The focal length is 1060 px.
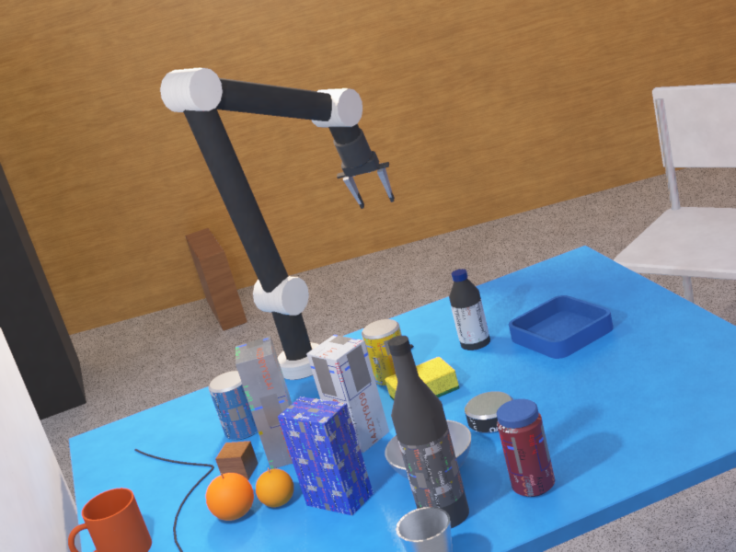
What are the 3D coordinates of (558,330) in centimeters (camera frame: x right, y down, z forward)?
(36.8, 10.5, 203.8)

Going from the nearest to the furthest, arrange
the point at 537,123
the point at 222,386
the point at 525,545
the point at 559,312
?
the point at 525,545 < the point at 222,386 < the point at 559,312 < the point at 537,123

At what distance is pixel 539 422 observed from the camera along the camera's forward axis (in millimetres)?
1543

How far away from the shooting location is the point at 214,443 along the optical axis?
1.974 m

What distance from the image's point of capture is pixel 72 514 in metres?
2.102

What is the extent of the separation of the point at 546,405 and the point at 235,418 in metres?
0.566

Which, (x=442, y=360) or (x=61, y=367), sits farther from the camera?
(x=61, y=367)

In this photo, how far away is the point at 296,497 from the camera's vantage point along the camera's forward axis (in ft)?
5.709

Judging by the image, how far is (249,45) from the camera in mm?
4540

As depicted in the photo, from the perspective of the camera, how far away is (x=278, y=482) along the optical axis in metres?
1.701

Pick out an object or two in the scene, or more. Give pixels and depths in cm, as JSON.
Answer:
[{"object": "box", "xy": [265, 396], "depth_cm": 178.8}]

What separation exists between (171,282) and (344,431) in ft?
11.107

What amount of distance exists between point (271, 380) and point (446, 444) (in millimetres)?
382

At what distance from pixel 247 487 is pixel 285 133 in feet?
10.305

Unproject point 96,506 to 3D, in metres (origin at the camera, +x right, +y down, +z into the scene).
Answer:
(-0.442, 0.374, 1.718)

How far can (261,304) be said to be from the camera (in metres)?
2.102

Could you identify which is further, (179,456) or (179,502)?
(179,456)

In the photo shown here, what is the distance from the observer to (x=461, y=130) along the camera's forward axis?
15.621ft
